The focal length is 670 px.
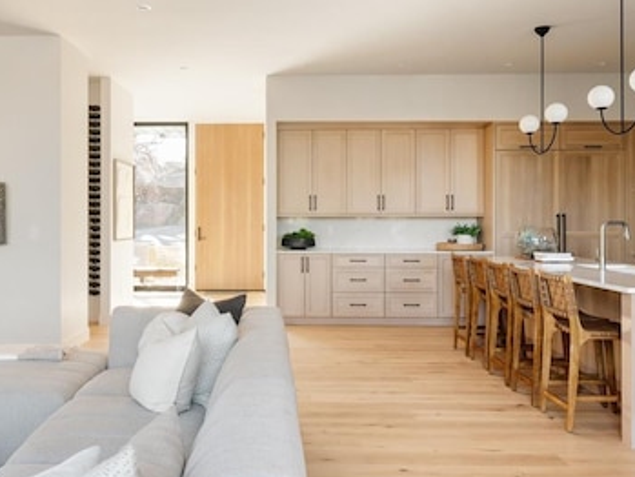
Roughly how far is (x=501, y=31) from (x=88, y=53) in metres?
3.75

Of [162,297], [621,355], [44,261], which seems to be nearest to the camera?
[621,355]

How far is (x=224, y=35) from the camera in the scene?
5592mm

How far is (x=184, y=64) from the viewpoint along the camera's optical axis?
21.9 feet

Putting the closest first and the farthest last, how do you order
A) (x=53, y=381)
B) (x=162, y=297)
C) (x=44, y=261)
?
(x=53, y=381) < (x=44, y=261) < (x=162, y=297)

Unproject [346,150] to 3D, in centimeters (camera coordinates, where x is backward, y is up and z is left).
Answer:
(-764, 101, -32)

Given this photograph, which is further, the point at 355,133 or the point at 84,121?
the point at 355,133

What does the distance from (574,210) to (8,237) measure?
587cm

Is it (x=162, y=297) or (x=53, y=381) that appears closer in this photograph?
(x=53, y=381)

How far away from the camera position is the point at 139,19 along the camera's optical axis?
5.04 m

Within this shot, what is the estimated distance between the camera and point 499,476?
331 centimetres

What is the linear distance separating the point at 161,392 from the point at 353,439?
1437 mm

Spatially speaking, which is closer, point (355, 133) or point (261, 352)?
point (261, 352)

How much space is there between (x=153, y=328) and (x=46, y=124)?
3.30 m

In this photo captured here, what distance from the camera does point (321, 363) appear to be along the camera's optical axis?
563 centimetres

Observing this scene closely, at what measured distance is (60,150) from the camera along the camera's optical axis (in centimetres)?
560

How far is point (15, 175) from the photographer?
556 centimetres

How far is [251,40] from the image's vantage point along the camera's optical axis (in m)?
5.79

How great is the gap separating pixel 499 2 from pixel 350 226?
3.60 metres

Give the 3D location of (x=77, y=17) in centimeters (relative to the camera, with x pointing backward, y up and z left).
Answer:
(-496, 172, 187)

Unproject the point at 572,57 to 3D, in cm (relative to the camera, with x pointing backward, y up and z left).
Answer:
(-672, 178, -247)

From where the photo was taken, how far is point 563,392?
4.89 m

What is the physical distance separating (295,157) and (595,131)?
10.8ft
